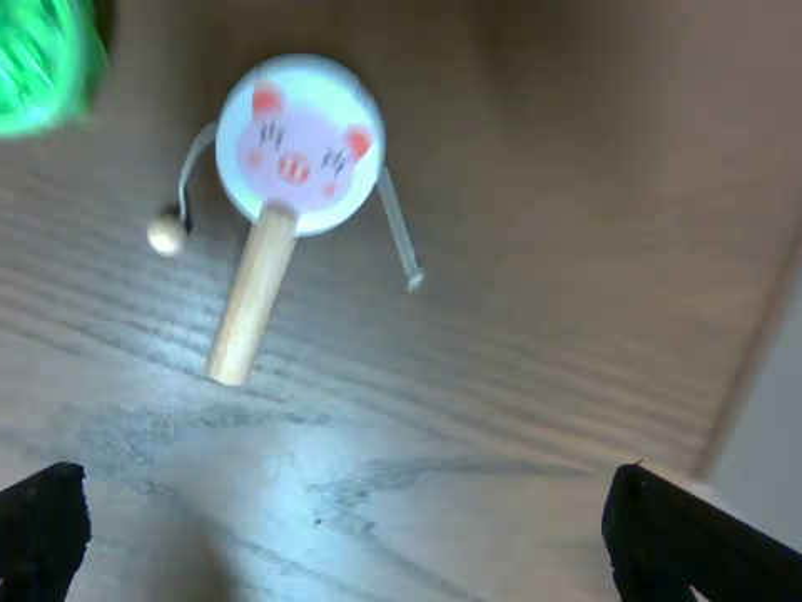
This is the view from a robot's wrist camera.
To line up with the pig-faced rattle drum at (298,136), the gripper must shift left.
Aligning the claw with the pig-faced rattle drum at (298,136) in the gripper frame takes 1.1 cm left and 4.5 cm up.
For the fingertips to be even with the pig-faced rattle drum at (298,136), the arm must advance 9.6 cm.
